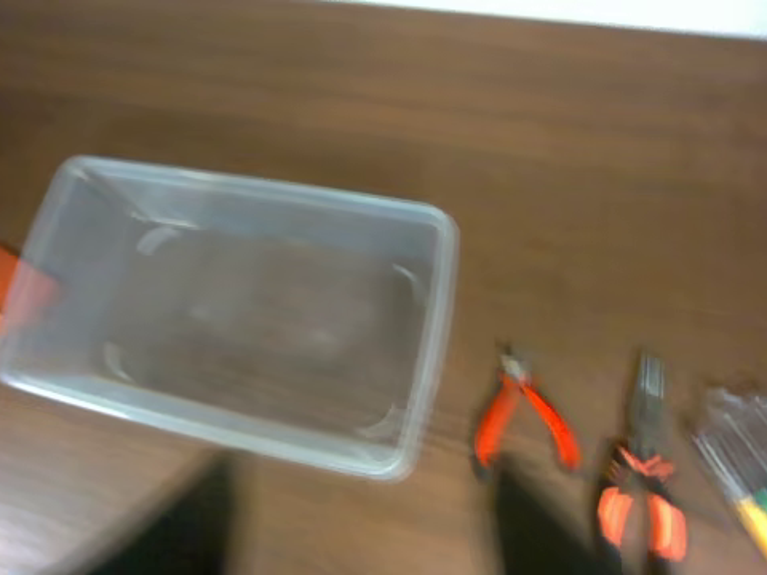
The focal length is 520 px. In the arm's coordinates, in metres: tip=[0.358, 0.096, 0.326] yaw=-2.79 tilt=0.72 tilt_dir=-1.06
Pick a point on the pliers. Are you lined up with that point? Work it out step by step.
Pliers: pixel (638, 465)
Going straight down, the gripper lands at: (422, 444)
Offset right in the picture ≈ 0.161 m
Offset up in the picture ≈ -0.014 m
Picture right, in the arm's axes = (cos(yaw), sin(yaw)) = (cos(-2.79), sin(-2.79)) = (-0.939, -0.344)
Picture up, in the arm's axes = (-sin(yaw), cos(yaw)) = (0.344, -0.939)
Move = offset right · picture right + offset up · picture up = 0.161 · (-0.939, -0.344) + (-0.014) · (0.344, -0.939) = (-0.156, -0.042) m
Target = tip + move = (0.358, 0.096) + (-0.156, -0.042) = (0.202, 0.054) m
Length of the move = √((-0.156)² + (-0.042)²) = 0.162 m
Lined up (within 0.02 m)? 0.162 ≥ 0.02, so no
